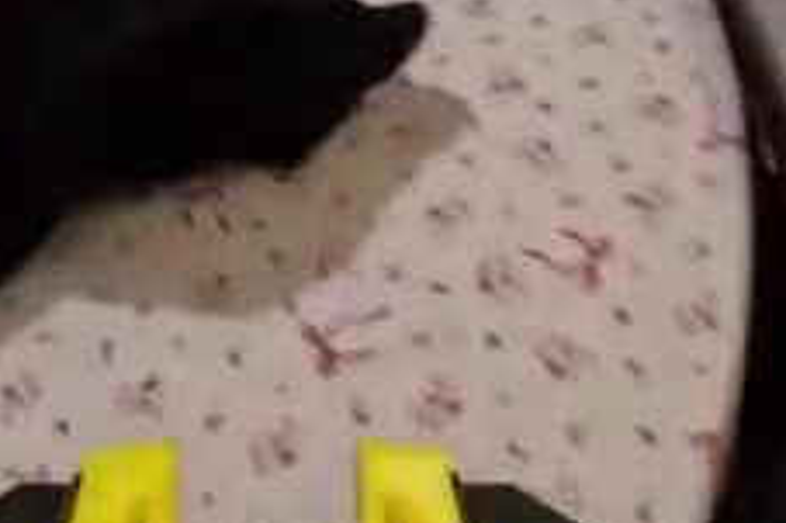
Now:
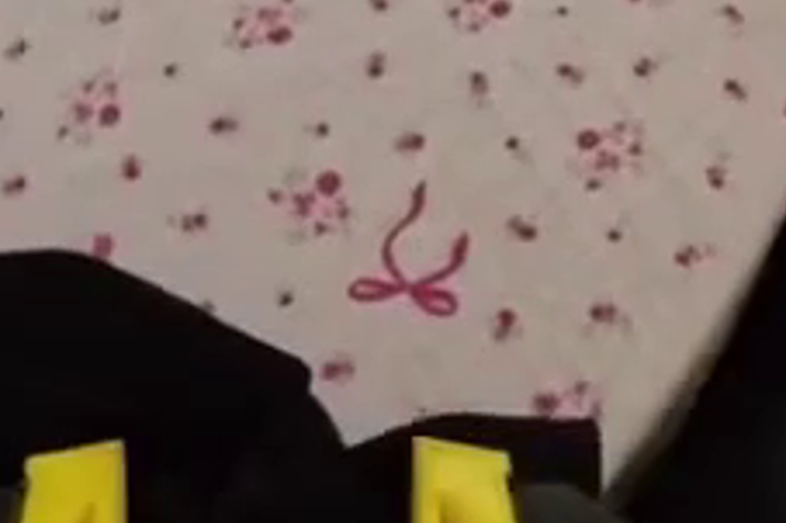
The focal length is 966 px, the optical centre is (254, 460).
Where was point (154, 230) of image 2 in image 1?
out of view
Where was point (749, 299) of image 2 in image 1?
out of view
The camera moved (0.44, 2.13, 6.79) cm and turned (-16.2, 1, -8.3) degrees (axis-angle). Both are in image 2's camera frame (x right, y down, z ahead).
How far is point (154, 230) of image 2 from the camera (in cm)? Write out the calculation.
In image 1: out of view, so can't triangulate
Depth by eye ≈ 22.7 cm
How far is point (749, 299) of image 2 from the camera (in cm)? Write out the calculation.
In image 1: out of view, so can't triangulate
Depth by eye ≈ 20.9 cm
